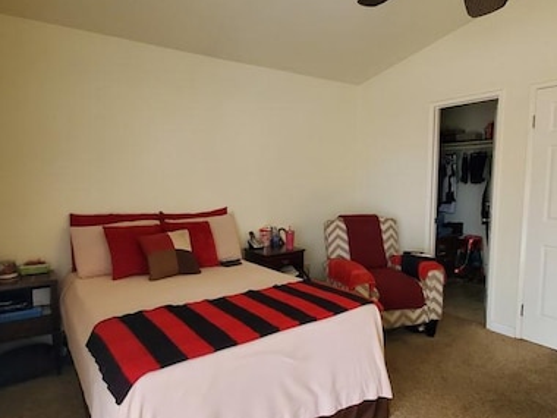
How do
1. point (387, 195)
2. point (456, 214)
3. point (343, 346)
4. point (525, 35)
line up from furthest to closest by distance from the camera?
point (456, 214) → point (387, 195) → point (525, 35) → point (343, 346)

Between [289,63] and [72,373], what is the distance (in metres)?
3.13

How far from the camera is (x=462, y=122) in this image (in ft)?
16.2

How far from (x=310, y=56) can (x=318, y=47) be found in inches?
6.7

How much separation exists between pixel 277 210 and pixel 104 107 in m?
1.80

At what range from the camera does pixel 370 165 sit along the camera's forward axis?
4.36 metres

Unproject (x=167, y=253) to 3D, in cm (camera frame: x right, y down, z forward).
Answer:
(-75, 31, 269)

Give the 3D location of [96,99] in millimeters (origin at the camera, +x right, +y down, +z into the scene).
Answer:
(-1377, -832, 3020)

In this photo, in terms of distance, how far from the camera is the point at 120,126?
312 cm

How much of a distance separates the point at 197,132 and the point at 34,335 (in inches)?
76.8

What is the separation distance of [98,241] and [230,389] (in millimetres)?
1724

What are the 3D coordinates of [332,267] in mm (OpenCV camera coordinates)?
(468, 505, 3280)

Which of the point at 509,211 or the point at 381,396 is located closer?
the point at 381,396

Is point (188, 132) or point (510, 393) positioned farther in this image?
point (188, 132)

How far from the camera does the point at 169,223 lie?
10.2ft

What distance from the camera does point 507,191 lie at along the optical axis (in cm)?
314

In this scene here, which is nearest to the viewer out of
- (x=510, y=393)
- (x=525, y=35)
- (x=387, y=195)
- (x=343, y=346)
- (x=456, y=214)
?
(x=343, y=346)

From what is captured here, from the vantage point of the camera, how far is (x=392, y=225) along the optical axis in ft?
12.6

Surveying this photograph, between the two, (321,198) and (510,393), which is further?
(321,198)

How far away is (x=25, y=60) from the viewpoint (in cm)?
277

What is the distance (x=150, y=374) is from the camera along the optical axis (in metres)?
1.39

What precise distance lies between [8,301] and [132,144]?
1.40 meters

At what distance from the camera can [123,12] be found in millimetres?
2753
